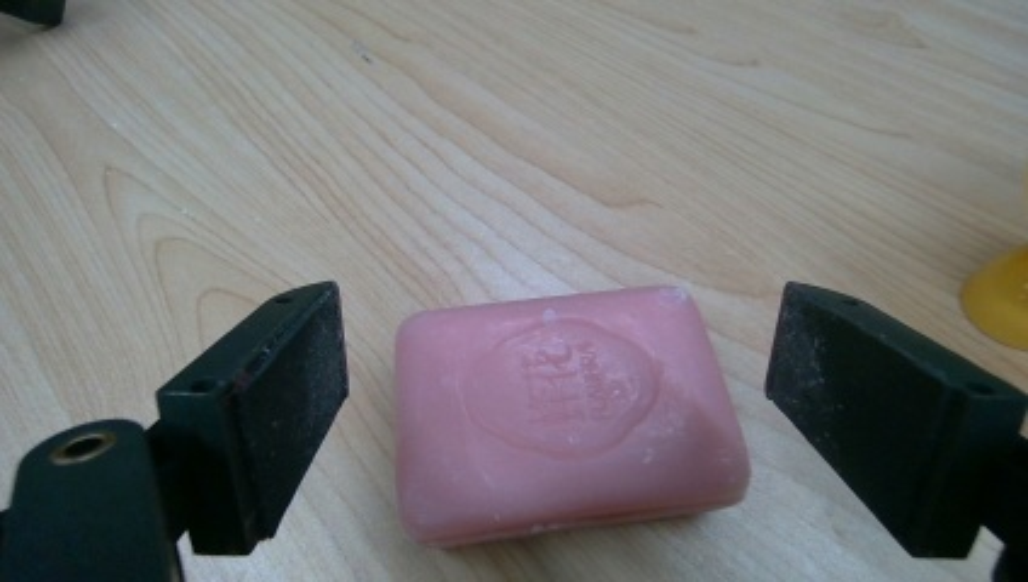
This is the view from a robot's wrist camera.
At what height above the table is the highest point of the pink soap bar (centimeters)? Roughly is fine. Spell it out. three centimetres
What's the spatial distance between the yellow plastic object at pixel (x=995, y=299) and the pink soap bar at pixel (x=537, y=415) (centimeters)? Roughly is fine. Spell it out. fourteen centimetres
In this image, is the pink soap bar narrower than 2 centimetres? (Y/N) N
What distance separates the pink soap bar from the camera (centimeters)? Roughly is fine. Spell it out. eleven centimetres
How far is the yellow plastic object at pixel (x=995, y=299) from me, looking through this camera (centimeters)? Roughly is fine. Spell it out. fifteen centimetres
